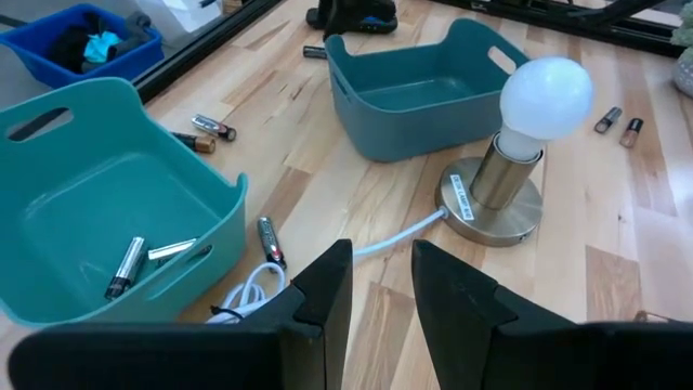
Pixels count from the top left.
In this photo, which way should my eyes move to go from the white bulb at (547, 92) to the black-and-silver battery at (265, 229), right or left?
=> left
Do you agree or disagree: the gripper isn't to the left of the black-and-silver battery at (265, 229) in the wrist camera image.
=> agree
